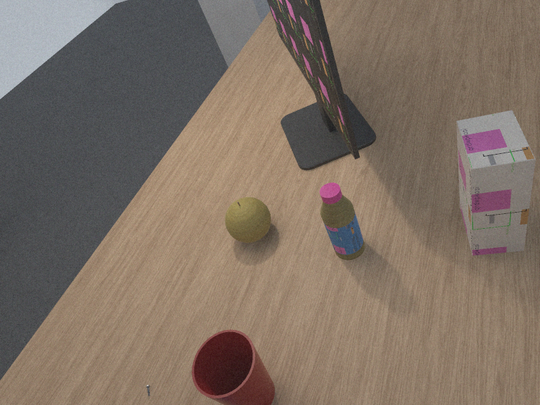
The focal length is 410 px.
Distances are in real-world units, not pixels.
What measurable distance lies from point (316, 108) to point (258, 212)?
37.5 cm

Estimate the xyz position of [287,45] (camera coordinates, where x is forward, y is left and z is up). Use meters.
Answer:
(0.916, -0.040, 0.352)

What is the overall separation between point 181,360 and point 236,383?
4.50 inches

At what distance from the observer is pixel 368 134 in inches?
32.94

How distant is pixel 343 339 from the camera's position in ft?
1.870

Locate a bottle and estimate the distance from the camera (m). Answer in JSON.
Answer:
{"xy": [341, 223], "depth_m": 0.594}

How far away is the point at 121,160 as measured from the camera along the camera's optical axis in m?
2.634

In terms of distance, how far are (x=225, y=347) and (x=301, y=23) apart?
47.0cm

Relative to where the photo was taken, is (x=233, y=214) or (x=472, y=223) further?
(x=233, y=214)

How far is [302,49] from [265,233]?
0.329m

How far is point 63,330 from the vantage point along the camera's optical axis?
76.9cm

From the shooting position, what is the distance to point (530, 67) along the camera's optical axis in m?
0.822

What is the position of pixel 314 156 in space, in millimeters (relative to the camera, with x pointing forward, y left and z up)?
(848, -92, 94)

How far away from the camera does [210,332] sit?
654 millimetres

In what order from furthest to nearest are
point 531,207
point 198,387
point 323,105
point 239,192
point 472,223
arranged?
1. point 239,192
2. point 323,105
3. point 531,207
4. point 472,223
5. point 198,387

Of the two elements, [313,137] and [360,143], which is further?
[313,137]

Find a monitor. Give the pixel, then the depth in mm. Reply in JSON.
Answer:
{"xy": [322, 76], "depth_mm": 604}

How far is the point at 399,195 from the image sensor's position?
71.2 centimetres

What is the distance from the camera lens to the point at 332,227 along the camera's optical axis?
1.987ft

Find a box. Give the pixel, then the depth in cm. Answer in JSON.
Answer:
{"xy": [494, 182], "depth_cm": 48.4}

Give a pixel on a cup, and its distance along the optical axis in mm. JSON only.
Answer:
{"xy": [230, 369], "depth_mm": 556}
